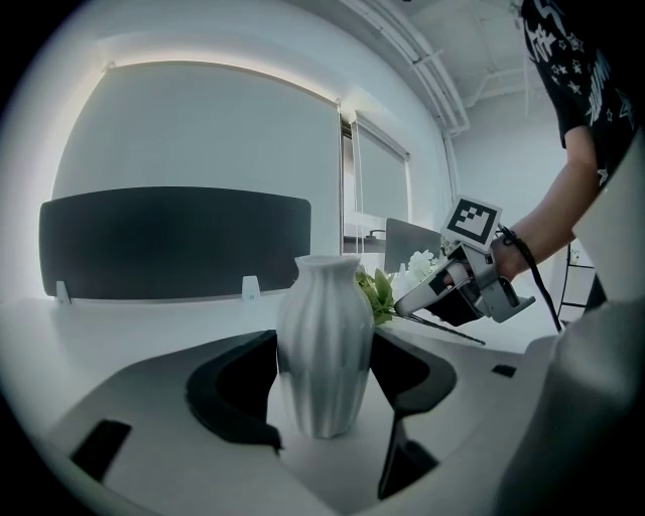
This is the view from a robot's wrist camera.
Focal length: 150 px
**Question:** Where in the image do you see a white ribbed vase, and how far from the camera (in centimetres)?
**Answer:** [325, 343], 6.4 centimetres

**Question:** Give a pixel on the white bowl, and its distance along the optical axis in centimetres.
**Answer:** I don't see any white bowl in this image.

